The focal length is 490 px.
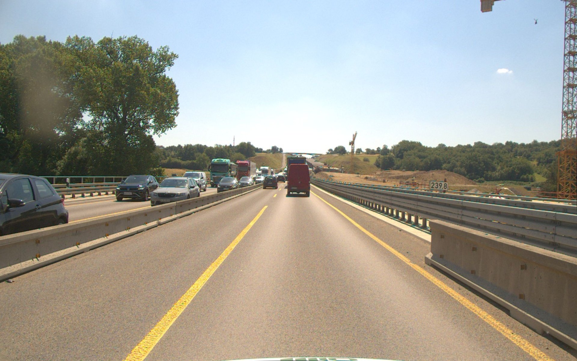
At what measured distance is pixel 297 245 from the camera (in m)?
11.3

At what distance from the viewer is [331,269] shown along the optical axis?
841cm

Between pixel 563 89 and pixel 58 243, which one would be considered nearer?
pixel 58 243

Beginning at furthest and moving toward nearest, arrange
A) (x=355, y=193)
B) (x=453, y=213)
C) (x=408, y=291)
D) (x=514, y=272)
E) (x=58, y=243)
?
(x=355, y=193) → (x=453, y=213) → (x=58, y=243) → (x=408, y=291) → (x=514, y=272)

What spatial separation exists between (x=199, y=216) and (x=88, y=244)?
918 cm

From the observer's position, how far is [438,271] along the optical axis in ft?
27.3

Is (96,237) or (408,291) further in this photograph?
(96,237)

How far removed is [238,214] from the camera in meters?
20.3

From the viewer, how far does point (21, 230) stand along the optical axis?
879cm

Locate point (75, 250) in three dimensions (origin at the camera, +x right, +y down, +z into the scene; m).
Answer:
(-4.12, 1.32, 9.17)

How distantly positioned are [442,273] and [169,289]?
4.50 metres

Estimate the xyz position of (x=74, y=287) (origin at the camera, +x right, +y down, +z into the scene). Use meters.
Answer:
(-3.03, 1.45, 6.72)

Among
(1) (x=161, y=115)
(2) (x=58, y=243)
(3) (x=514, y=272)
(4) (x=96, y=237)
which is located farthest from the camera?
(1) (x=161, y=115)

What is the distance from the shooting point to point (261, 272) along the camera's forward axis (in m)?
8.04

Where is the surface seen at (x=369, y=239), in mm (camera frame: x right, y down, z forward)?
(1982, 1532, 12673)

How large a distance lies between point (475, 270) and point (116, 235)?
8.14m

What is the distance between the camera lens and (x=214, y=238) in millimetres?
12378

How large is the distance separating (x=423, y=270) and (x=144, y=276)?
465 centimetres

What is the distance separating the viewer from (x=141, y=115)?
7342cm

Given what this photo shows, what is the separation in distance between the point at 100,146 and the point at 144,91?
10821 millimetres

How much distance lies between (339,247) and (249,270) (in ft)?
11.1

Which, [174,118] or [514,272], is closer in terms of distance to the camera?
[514,272]

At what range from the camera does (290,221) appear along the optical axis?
57.1 ft
